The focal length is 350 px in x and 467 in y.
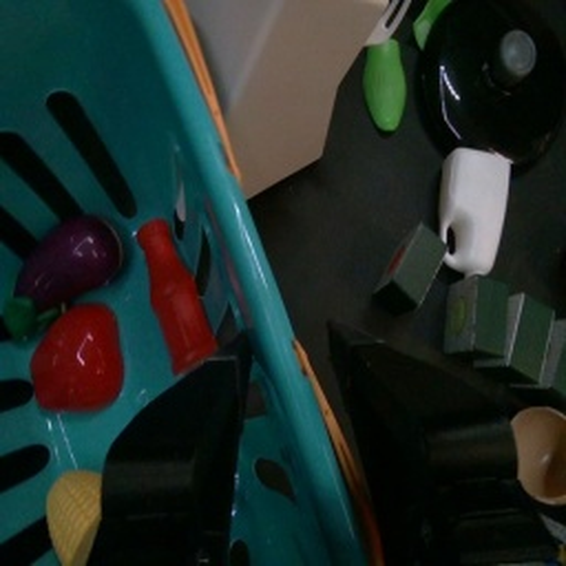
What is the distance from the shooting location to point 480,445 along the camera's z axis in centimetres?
7.1

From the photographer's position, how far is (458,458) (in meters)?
0.071

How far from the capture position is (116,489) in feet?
0.226

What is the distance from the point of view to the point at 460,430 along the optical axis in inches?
2.83

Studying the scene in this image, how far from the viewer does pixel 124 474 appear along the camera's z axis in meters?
0.069

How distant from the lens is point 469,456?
0.071 m

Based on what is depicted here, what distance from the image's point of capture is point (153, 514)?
6.9 cm
